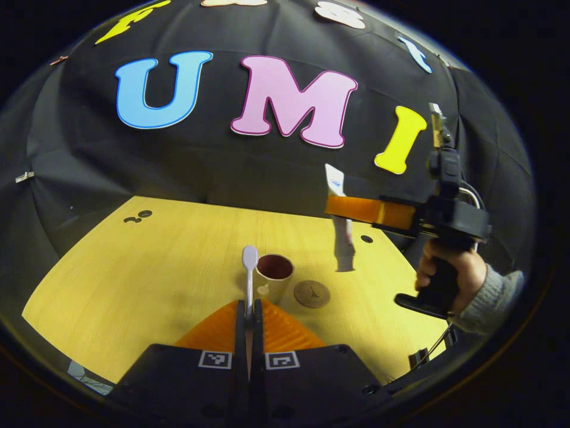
the spot at pixel [305, 190] distance to camera (centimeters): 66.5
range to the spot at pixel [373, 331] (centimeters): 32.1
distance from the spot at pixel [403, 206] to the spot at pixel [373, 331] (centimeters): 39.1
the spot at pixel [127, 109] compared to the spot at pixel [403, 206], nearer: spot at pixel [403, 206]
farther of the spot at pixel [212, 240] and the spot at pixel [300, 342]: spot at pixel [212, 240]
